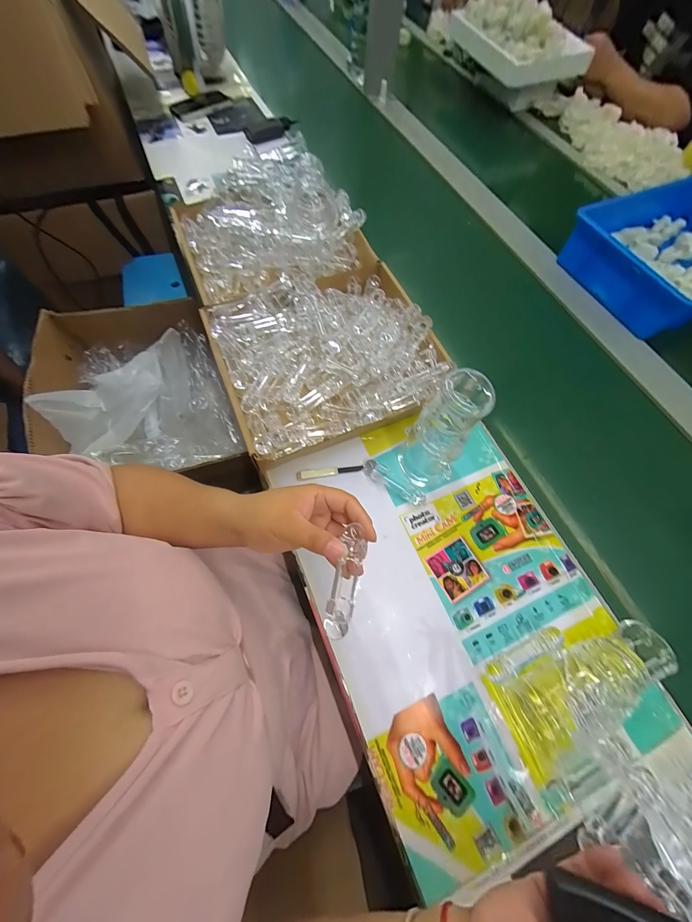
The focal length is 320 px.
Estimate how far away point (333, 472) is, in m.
0.443
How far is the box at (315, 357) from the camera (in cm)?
48.1
